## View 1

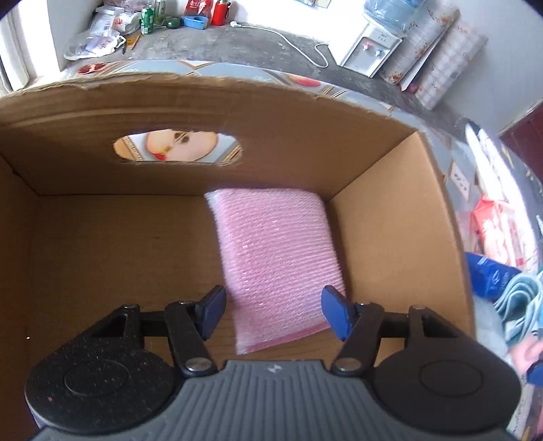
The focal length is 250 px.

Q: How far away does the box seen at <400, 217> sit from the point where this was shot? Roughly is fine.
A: ~156 millimetres
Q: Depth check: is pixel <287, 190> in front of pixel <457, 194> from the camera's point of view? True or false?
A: True
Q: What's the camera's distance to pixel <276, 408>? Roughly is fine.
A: ~47 millimetres
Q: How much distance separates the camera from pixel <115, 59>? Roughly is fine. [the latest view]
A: ~795 millimetres
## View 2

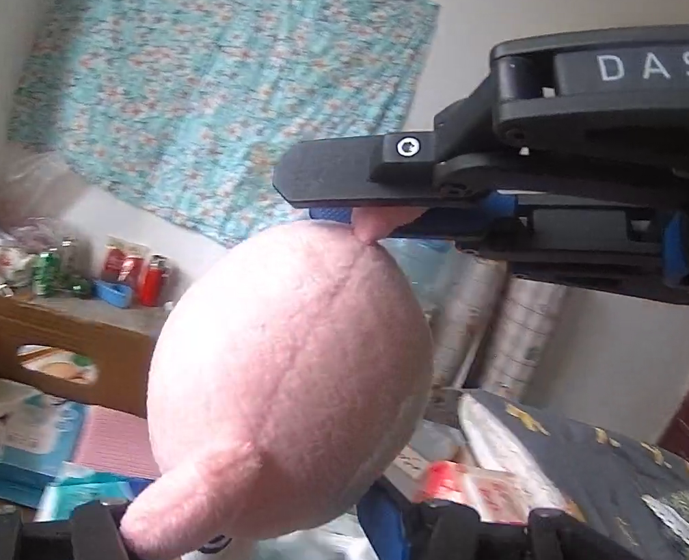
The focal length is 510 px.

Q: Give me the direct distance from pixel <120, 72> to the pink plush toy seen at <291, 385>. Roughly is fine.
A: ~1889 millimetres
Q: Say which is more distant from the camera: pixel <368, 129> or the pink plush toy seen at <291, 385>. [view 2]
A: Pixel <368, 129>
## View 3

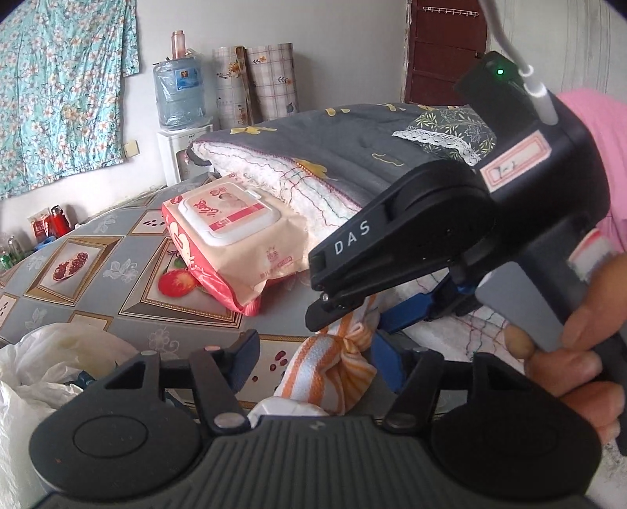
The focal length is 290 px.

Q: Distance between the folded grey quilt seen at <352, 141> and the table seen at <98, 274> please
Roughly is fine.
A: ~449 millimetres
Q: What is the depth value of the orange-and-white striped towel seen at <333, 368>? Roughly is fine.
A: ~171 millimetres
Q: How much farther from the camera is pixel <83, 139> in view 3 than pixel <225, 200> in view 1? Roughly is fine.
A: 910 millimetres
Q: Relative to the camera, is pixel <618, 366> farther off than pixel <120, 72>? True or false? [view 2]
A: True
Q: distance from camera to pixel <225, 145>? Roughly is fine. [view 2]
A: ~1796 millimetres
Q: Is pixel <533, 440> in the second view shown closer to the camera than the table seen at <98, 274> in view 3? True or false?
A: False
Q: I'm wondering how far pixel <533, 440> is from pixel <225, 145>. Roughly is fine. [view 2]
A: ~1495 millimetres
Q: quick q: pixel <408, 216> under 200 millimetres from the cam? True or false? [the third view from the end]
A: True
